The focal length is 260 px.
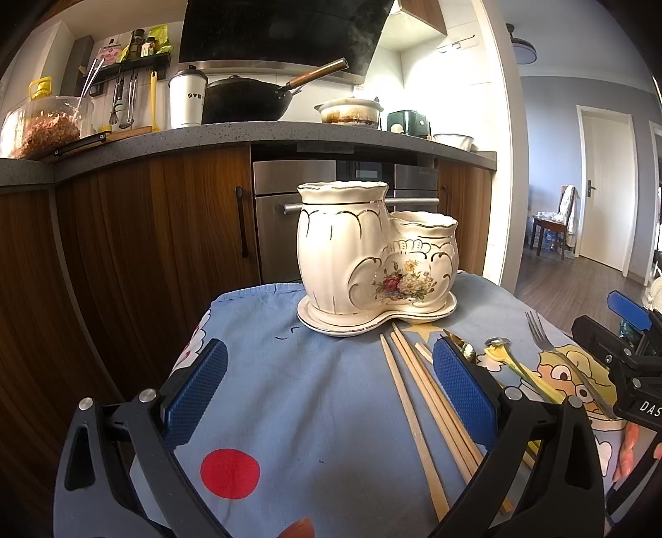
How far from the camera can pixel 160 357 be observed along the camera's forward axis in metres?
0.50

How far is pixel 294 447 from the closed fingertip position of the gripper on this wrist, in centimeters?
8.2

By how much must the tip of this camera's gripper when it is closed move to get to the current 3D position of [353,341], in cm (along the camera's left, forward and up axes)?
(-2.6, 11.7, -3.6)

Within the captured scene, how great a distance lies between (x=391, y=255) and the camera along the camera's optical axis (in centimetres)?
22.6

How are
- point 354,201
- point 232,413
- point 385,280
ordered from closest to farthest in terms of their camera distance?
point 232,413, point 354,201, point 385,280

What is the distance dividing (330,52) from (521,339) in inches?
49.79

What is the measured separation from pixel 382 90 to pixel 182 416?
1.57m

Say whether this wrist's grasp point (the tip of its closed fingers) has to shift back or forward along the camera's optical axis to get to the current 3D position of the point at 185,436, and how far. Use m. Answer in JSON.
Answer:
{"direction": "back", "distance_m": 0.068}

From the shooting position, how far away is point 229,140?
16.68 inches

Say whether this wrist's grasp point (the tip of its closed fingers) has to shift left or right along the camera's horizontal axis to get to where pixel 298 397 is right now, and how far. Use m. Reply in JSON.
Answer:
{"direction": "left", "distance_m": 0.022}

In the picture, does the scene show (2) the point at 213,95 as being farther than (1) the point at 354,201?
Yes

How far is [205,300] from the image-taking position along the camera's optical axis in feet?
1.71

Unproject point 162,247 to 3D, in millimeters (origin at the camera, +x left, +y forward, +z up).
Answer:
(339, 443, 49)

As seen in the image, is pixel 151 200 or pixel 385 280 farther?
pixel 151 200

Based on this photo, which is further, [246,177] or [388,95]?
[388,95]

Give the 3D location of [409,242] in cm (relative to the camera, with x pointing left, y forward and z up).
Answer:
(-7.8, 23.1, 2.7)

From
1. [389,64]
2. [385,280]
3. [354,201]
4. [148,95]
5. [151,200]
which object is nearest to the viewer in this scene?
[354,201]

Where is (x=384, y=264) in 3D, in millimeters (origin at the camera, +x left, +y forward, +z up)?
(-50, 222, 6)

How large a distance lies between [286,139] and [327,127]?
10.5 centimetres

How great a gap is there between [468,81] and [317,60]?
73.7 centimetres

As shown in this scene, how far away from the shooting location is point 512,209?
2.951ft

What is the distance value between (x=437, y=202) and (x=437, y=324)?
1.873ft

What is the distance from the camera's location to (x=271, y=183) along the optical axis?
521 mm

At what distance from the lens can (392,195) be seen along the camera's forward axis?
68.5 centimetres

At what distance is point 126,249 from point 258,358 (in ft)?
1.37

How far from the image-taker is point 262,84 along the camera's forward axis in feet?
1.79

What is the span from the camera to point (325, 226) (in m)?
0.21
